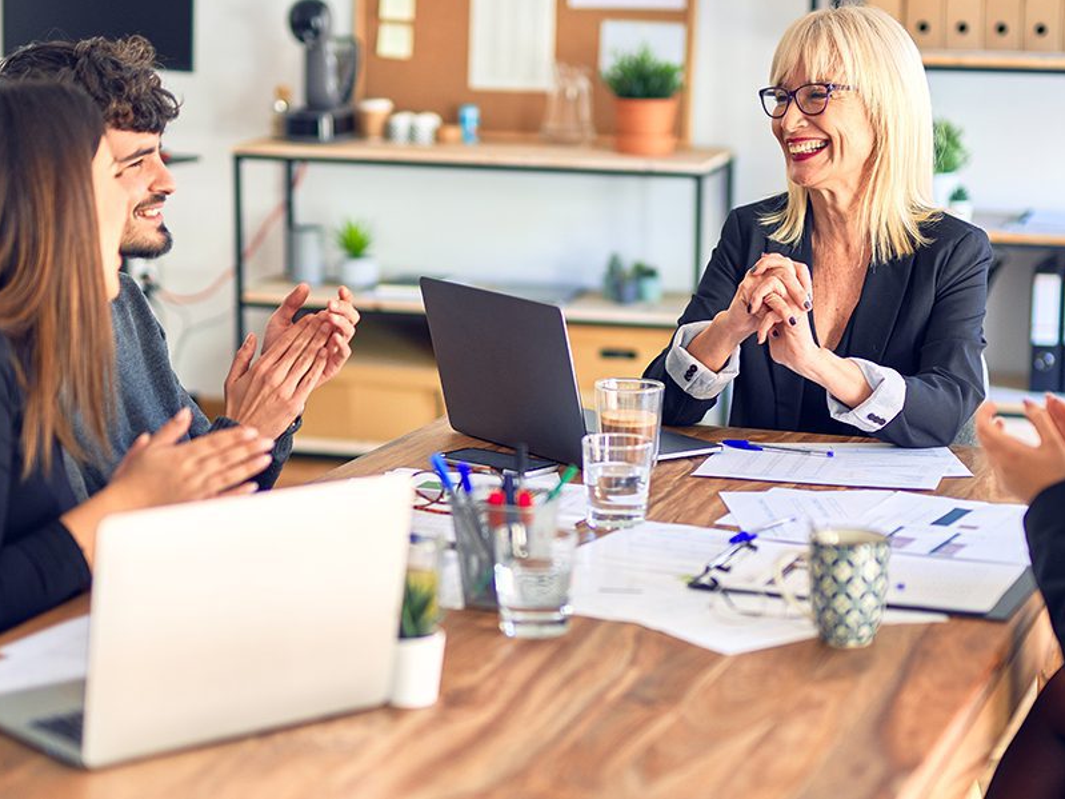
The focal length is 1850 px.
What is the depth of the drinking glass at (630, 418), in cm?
206.4
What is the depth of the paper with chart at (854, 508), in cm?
194.9
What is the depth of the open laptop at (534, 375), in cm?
217.0
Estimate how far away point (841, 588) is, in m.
1.53
